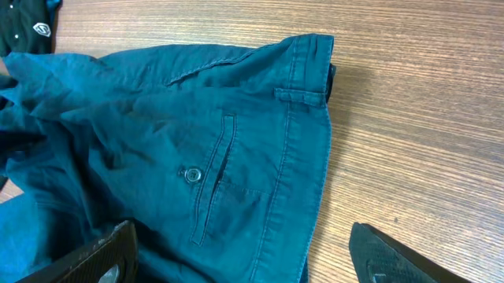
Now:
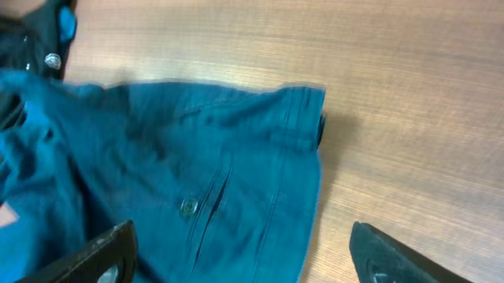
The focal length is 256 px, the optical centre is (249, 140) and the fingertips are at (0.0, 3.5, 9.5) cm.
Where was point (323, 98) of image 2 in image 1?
[331, 46]
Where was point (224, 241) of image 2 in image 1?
[232, 206]
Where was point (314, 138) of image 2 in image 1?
[323, 90]
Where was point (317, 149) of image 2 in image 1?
[326, 104]
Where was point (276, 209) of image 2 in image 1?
[284, 170]
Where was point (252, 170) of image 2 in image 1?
[257, 129]
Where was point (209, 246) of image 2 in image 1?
[217, 212]
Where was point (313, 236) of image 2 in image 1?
[324, 195]
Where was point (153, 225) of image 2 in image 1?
[158, 196]
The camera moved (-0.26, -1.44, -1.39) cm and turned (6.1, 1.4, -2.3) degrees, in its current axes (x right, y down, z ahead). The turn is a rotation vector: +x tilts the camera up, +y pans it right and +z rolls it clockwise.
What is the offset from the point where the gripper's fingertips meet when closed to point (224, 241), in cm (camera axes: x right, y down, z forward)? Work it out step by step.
Match in image 1: (232, 206)
Lens distortion: small
With the camera's turn undone = (232, 206) rotated by (-6.1, -1.4, 2.3) degrees = (222, 235)
Parallax in y = 235 - 241 = -6 px, too small to triangulate
Estimated depth ≈ 24.0 cm
Right of the camera = (x - centre x) × depth / focal length = (224 - 249) × 24.0 / 256 = -2.3 cm
Down from the camera = (y - centre y) × depth / focal length = (241 - 140) × 24.0 / 256 = 9.5 cm
From the fingertips = (right, down, depth) - fingertips = (-2.3, 9.5, 24.0) - (0.0, 3.5, 9.5) = (-2.3, 6.0, 14.5) cm
Would closing now pinch that exact spot? no
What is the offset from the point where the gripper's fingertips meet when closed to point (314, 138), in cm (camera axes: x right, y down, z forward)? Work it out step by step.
Match in image 1: (323, 90)
Lens distortion: small
With the camera's turn undone = (323, 90) rotated by (-6.1, -1.4, 2.3) degrees = (317, 121)
Parallax in y = 121 - 138 = -17 px
Pixels from centre = 121 - 140 = -19 px
Depth = (focal length × move down - pixels from centre × move ahead) / parallax = (256 × (-1.44) - (-19) × (-1.39)) / (-17) = (-368.64 - 26.41) / (-17) = -395.05 / (-17) = 23.2 cm
Right of the camera = (x - centre x) × depth / focal length = (314 - 249) × 23.2 / 256 = 5.9 cm
Down from the camera = (y - centre y) × depth / focal length = (138 - 140) × 23.2 / 256 = -0.2 cm
From the fingertips = (right, down, depth) - fingertips = (5.9, -0.2, 23.2) - (0.0, 3.5, 9.5) = (5.9, -3.7, 13.7) cm
Would closing now pinch that exact spot? no
